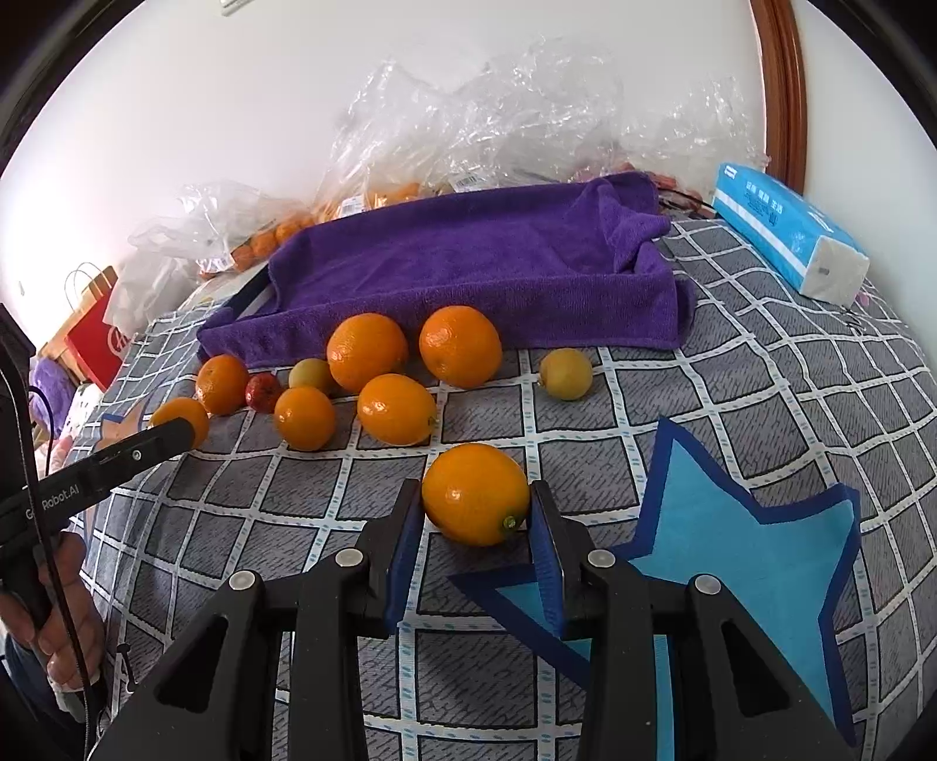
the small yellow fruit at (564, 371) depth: 153 millimetres
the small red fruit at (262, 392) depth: 186 millimetres
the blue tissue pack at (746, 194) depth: 210 millimetres
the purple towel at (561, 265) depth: 226 millimetres
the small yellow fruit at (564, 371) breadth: 23 millimetres
